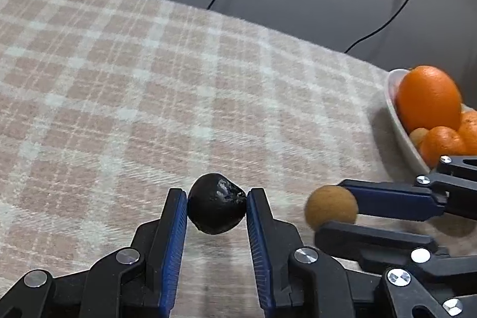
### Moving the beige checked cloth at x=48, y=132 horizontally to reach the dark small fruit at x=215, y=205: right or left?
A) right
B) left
A) right

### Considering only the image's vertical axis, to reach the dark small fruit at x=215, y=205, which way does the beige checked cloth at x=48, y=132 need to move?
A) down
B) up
A) down

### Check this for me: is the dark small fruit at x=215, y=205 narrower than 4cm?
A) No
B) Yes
B) Yes

